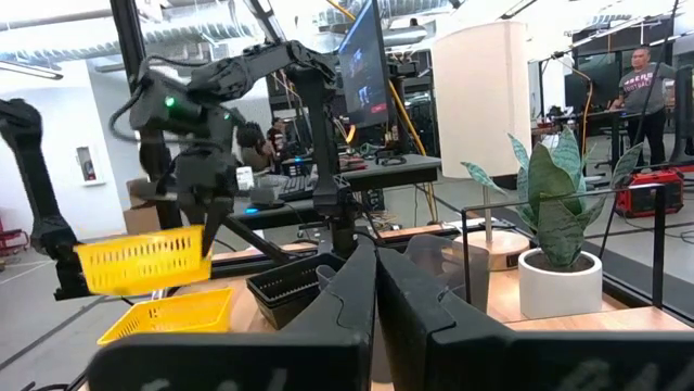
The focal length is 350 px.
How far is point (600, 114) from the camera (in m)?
3.59
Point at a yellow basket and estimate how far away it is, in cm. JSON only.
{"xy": [193, 313], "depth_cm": 54.3}
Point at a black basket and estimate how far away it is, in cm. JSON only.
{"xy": [283, 288], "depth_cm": 55.8}
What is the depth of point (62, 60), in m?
3.78
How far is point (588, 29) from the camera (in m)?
3.96
